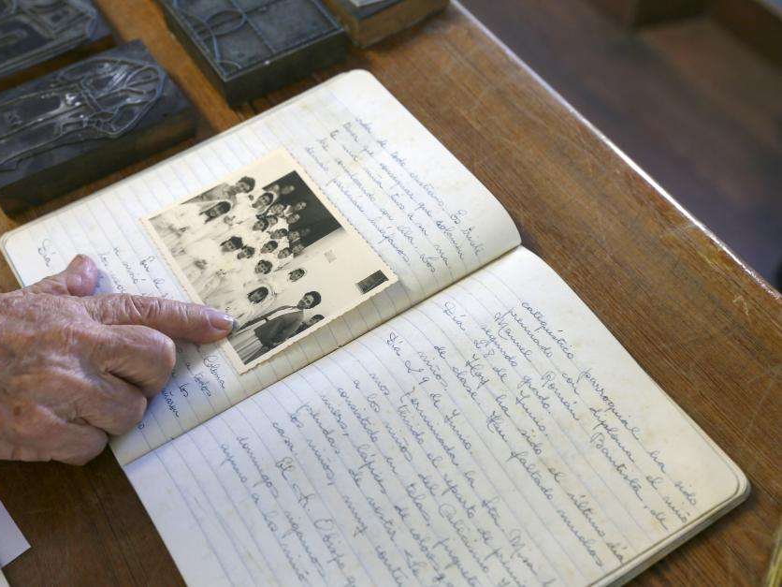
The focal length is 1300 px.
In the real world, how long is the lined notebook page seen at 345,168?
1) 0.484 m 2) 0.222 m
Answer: 2
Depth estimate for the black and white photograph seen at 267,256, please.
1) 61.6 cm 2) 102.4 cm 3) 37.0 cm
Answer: 1
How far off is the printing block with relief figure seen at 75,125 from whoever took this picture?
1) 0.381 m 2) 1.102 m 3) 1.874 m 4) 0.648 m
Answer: 4
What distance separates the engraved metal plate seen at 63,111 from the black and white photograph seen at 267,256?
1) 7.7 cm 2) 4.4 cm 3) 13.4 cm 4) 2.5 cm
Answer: 3
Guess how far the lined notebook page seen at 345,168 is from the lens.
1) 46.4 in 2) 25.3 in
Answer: 2
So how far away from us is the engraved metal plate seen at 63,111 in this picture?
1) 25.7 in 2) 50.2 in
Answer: 1
